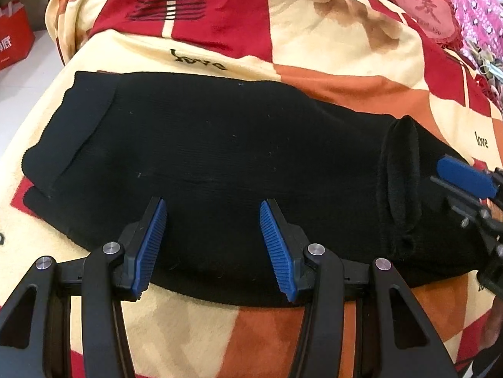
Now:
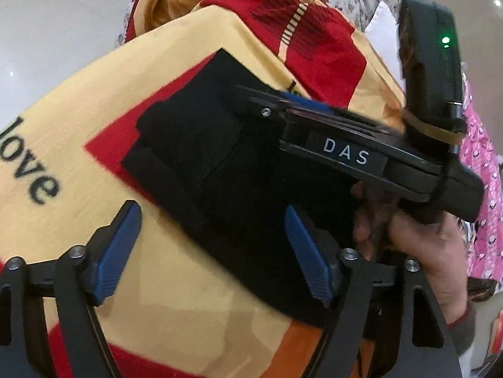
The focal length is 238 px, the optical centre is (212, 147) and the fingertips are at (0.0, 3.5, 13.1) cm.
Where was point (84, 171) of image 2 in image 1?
[13, 220]
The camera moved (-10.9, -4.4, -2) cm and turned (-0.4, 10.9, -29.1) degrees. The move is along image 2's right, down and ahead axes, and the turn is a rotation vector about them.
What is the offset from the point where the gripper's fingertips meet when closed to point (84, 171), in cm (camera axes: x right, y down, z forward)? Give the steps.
Same point in image 1: (13, 220)
Lens distortion: too large to triangulate
Depth ≈ 11.5 cm
Right of the camera ≈ -6.9 cm
Down from the camera ≈ 1.3 cm
From the fingertips = (right, down, depth) - fingertips = (-6.9, 1.3, 11.5) - (0.0, 3.5, 13.1) = (-6.9, -2.2, -1.6) cm
Between the fingers? no
